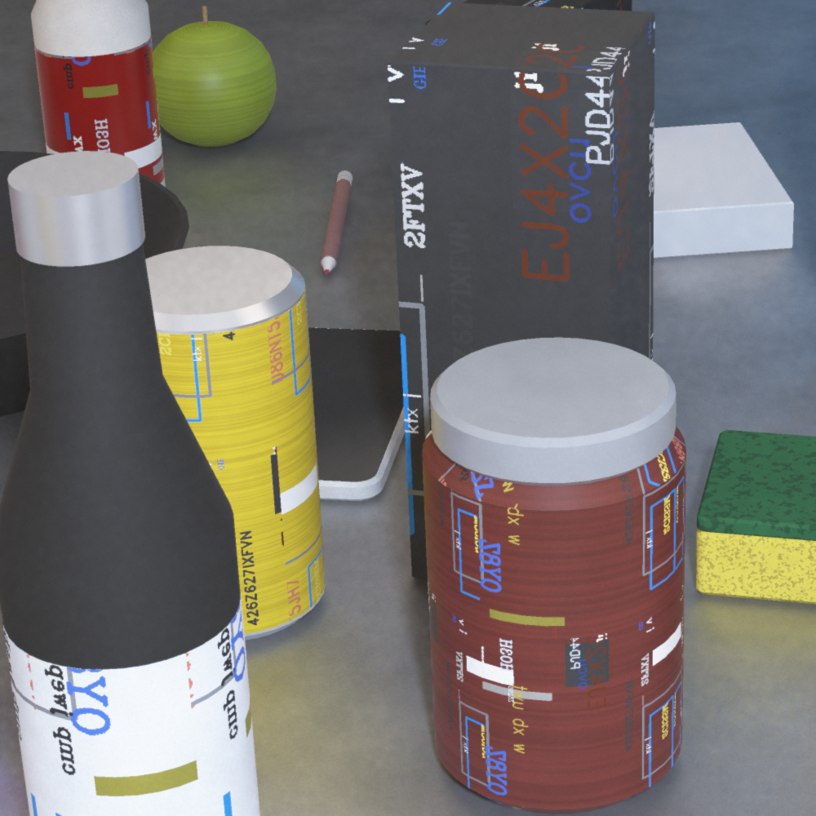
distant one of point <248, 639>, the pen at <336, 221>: the pen at <336, 221>
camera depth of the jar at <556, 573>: 635mm
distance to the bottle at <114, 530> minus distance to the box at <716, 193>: -532mm
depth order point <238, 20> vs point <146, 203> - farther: point <238, 20>
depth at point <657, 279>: 1040mm
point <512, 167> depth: 726mm
